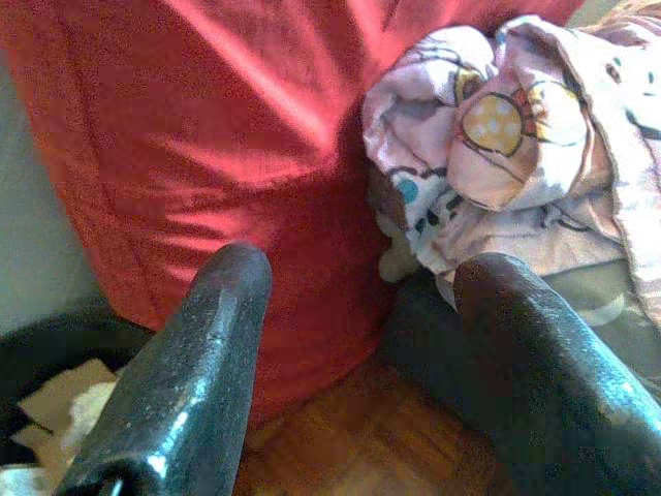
**Give the depth of the surface at <166, 287> relative to the camera. Roughly is fine.**
Approx. 17 inches

**I want to know how far the surface at <295, 29> is from the camera. Roughly is fine.**
Approx. 12 inches

**Between the surface at <291, 227> and the surface at <435, 285>, which is nearer the lens?**
The surface at <291, 227>

**Which one's nearer, the surface at <433, 183> or the surface at <247, 129>?**
The surface at <247, 129>

**please estimate depth for the surface at <193, 214>
Roughly is fine.**
Approx. 14 inches

